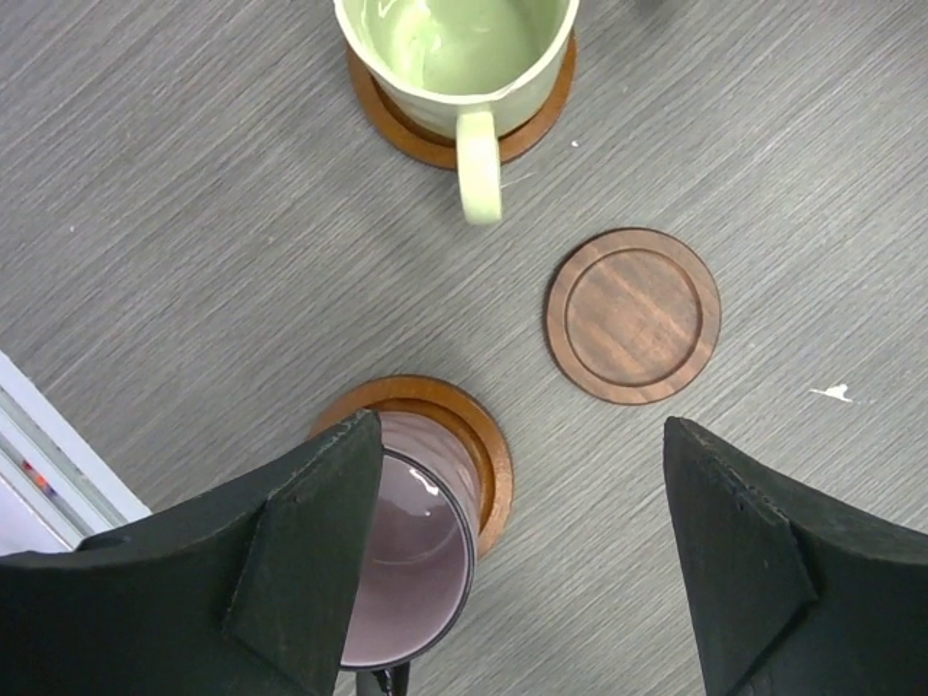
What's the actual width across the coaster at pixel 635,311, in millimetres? 89 millimetres.
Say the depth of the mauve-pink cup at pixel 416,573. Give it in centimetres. 30.5 centimetres.
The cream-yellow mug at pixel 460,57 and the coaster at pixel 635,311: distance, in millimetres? 149 millimetres.
